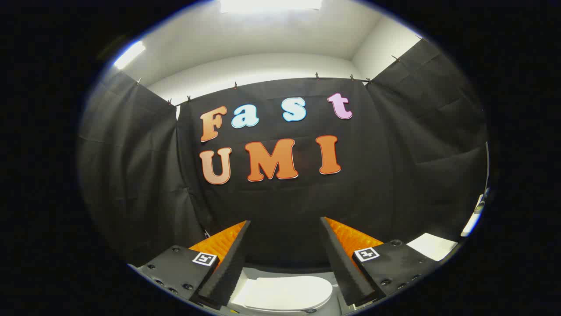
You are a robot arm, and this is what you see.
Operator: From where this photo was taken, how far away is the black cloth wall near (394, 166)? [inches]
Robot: About 39.1 inches.
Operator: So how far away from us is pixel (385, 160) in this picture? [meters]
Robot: About 1.017 meters.
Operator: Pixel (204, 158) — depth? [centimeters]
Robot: About 114.3 centimeters.
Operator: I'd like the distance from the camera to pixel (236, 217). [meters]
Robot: About 1.075 meters.
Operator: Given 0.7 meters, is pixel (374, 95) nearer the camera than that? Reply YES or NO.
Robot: NO.
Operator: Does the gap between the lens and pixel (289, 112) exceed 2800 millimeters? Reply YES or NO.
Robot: NO.
